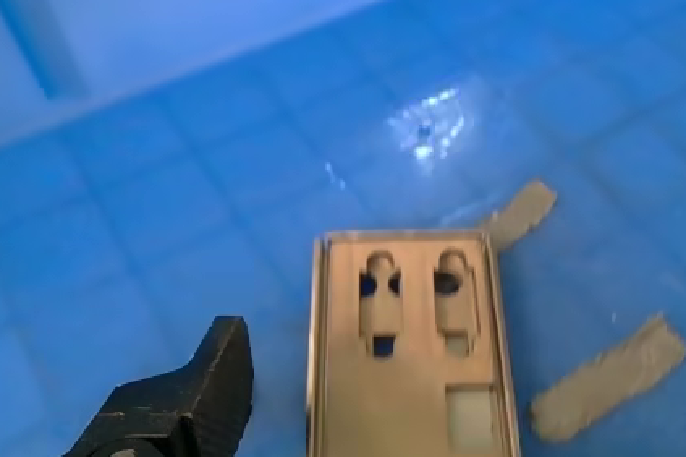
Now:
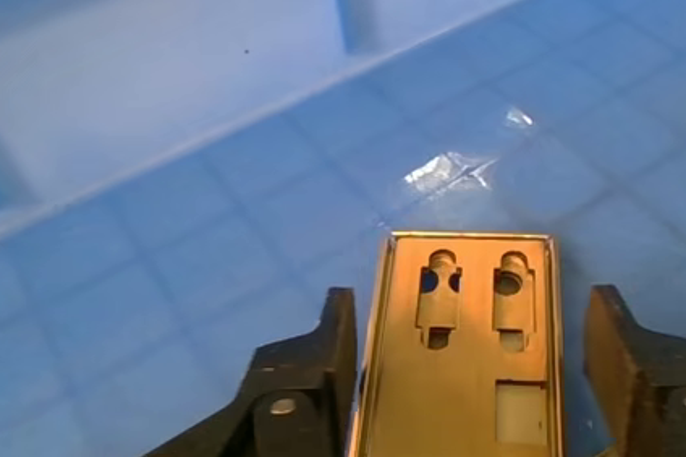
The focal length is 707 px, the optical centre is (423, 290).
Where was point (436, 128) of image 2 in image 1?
[468, 51]
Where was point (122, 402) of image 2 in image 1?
[179, 281]
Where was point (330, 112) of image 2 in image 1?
[367, 30]
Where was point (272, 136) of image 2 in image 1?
[312, 49]
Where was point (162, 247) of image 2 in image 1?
[209, 144]
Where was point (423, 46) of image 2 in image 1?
out of view
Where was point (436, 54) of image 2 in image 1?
out of view
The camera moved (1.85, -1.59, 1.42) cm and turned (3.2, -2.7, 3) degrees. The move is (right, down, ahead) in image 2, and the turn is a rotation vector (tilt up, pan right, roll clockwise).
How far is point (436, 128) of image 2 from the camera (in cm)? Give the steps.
Match in image 1: (468, 51)
Lens distortion: small
Without the rotation = (468, 51) rotated by (-3.2, 2.7, -3) degrees = (489, 91)
Parallax in x = 489 - 436 = 53 px
Pixels from centre = 489 - 423 = 66 px
Depth = (focal length * move right - pixels from centre * move ahead) / parallax = (707 * 1.85 - 66 * 1.42) / 53 = (1307.95 - 93.72) / 53 = 1214.23 / 53 = 22.9 cm
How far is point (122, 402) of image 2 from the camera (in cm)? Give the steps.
Match in image 1: (179, 281)
Lens distortion: small
Without the rotation = (179, 281) rotated by (-3.2, 2.7, -3) degrees = (216, 332)
Parallax in x = 216 - 122 = 94 px
Pixels from centre = 216 - 423 = -207 px
Depth = (focal length * move right - pixels from centre * move ahead) / parallax = (707 * 1.85 - (-207) * 1.42) / 94 = (1307.95 - (-293.94)) / 94 = 1601.89 / 94 = 17.0 cm
